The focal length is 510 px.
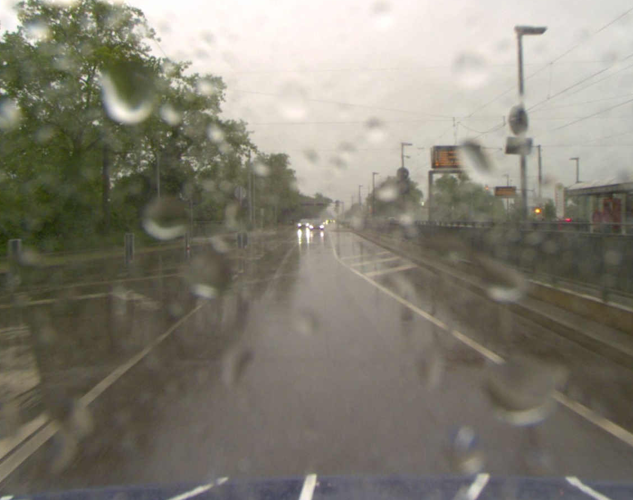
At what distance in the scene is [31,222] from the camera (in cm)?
2535

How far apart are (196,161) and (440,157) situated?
32.7 m

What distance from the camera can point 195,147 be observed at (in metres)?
44.3

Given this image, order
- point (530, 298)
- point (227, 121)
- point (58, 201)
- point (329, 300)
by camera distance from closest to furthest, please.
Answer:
point (530, 298) < point (329, 300) < point (58, 201) < point (227, 121)

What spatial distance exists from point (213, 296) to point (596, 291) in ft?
25.1

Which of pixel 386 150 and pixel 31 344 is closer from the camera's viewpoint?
pixel 31 344

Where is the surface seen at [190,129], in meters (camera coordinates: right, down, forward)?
(-9.48, -8.95, 37.25)

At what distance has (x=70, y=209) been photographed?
28664 mm

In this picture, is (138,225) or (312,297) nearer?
(312,297)

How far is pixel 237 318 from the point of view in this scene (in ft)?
29.2

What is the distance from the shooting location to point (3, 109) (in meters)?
26.6

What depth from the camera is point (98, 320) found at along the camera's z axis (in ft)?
29.1

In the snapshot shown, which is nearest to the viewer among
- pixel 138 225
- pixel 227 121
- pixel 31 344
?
pixel 31 344

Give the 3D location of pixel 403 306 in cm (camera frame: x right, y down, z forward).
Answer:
(158, 102, 943)

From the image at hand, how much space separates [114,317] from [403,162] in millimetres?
17538

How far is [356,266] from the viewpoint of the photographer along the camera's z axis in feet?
57.4

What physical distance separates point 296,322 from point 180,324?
1.95 meters

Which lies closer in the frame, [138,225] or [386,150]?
[386,150]

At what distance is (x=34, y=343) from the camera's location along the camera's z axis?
24.1 ft

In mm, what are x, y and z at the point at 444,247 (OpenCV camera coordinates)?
(3771, -103, 15207)

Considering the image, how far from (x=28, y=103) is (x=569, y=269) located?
24.1 meters

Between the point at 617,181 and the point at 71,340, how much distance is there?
2480cm

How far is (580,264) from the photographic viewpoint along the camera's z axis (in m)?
7.00
